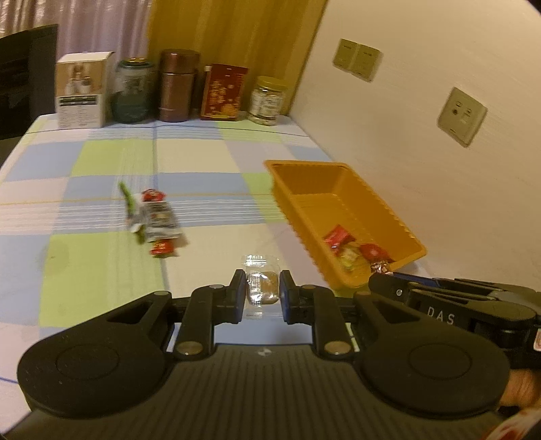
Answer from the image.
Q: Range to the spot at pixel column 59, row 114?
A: around 17.3 inches
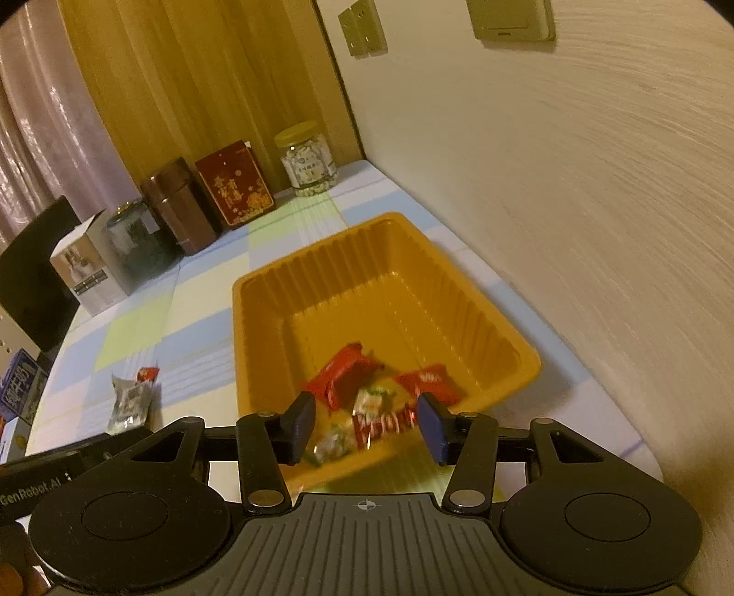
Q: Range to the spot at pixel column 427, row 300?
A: around 13.8 inches
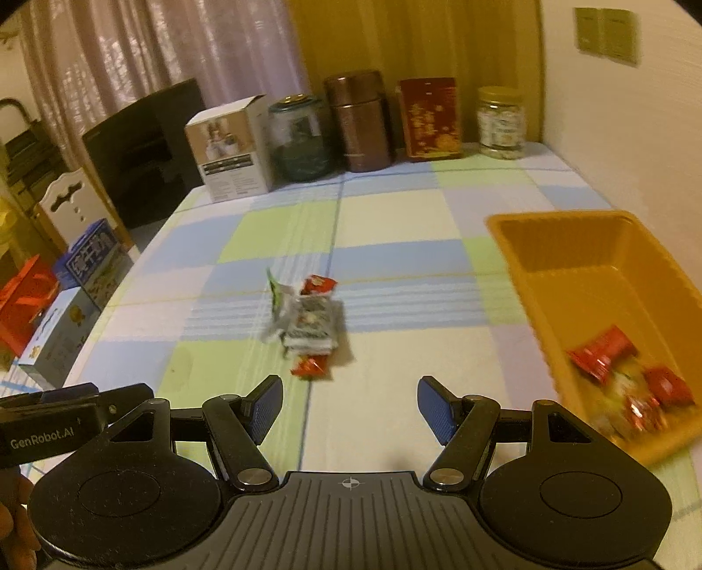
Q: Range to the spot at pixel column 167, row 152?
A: around 28.0 inches
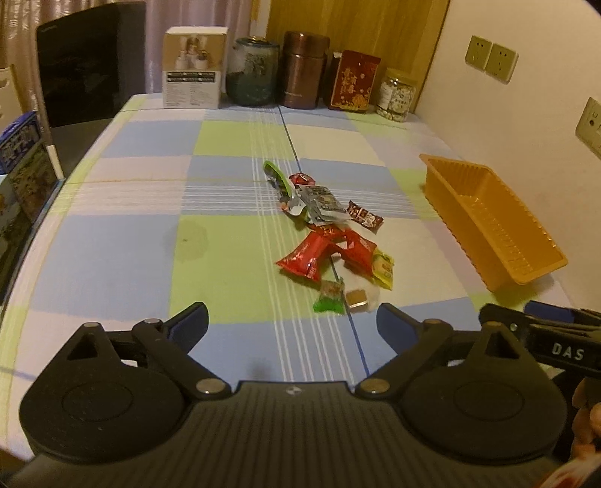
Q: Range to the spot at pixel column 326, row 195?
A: around 13.9 inches
